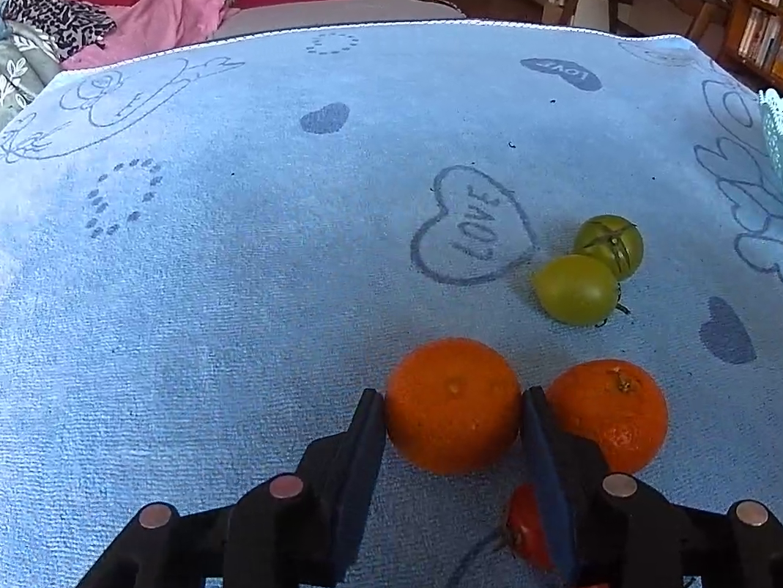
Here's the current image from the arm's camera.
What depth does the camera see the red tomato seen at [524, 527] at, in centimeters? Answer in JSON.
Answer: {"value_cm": 10.2}
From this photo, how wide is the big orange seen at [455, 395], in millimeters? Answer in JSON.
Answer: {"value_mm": 36}
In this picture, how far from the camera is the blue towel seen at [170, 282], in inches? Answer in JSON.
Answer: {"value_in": 6.3}
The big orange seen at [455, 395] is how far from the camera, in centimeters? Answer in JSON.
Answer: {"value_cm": 11.1}
